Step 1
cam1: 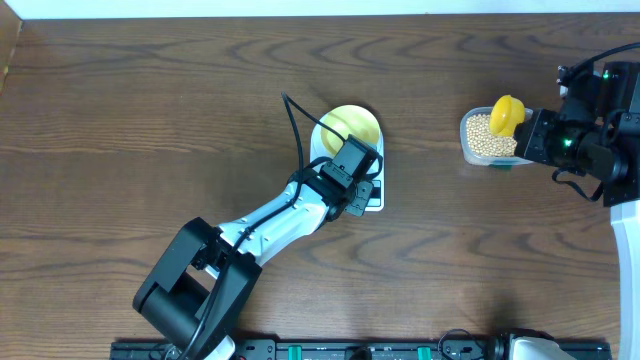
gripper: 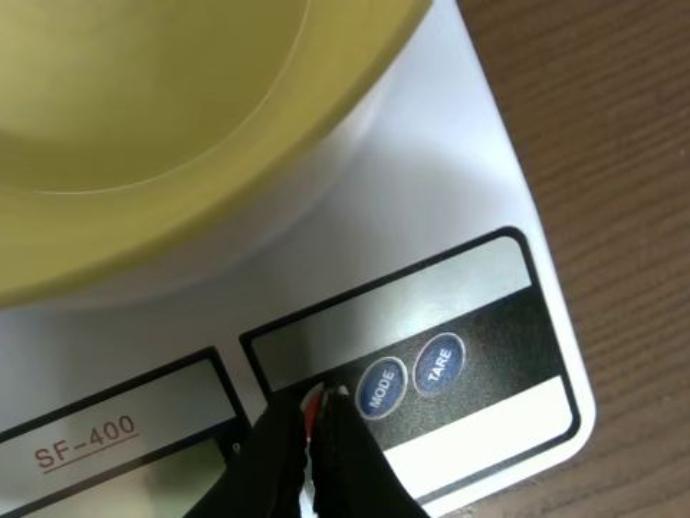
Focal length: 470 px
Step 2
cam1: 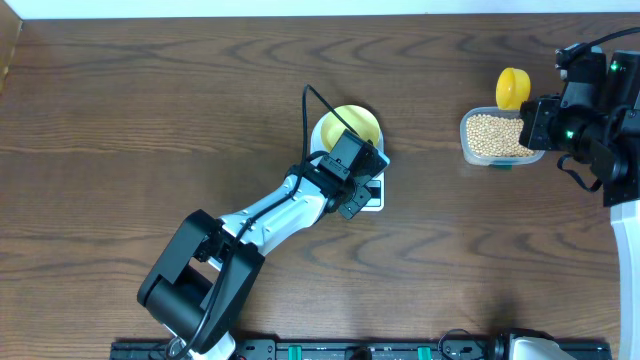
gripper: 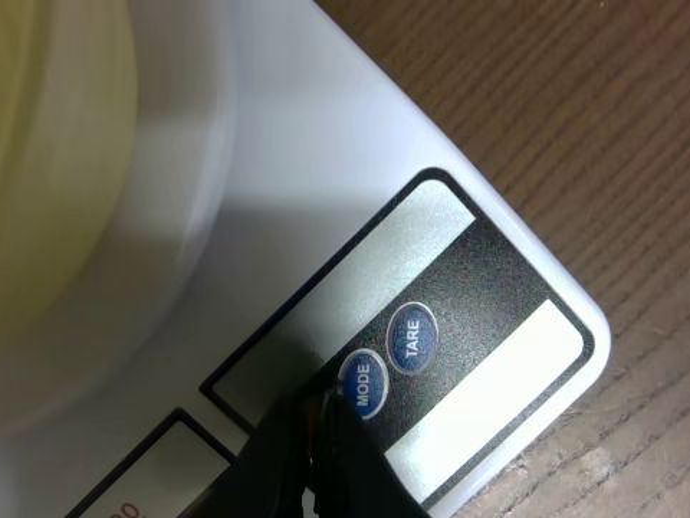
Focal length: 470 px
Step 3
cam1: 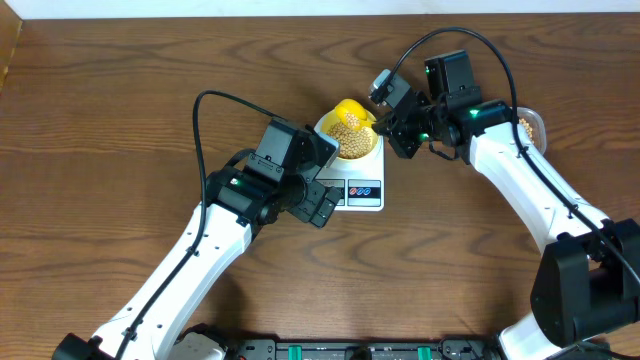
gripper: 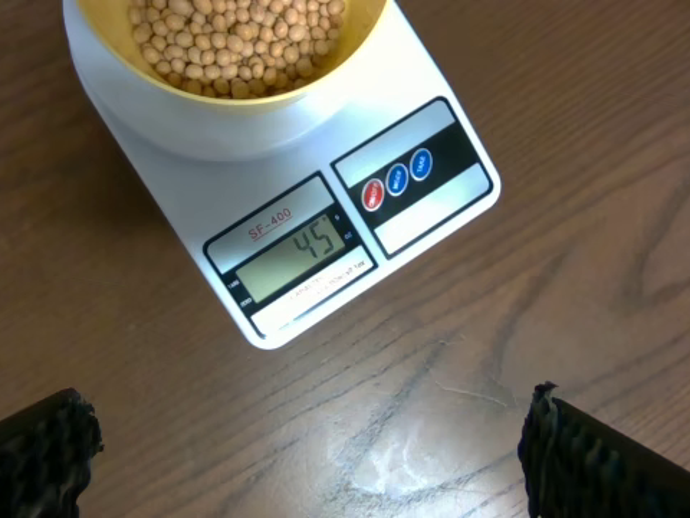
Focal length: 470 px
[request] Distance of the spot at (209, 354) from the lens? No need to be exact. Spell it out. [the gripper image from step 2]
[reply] nine centimetres
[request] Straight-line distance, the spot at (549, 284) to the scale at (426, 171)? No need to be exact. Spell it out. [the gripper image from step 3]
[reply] ten centimetres
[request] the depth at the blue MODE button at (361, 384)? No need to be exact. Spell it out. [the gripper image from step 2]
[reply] ten centimetres
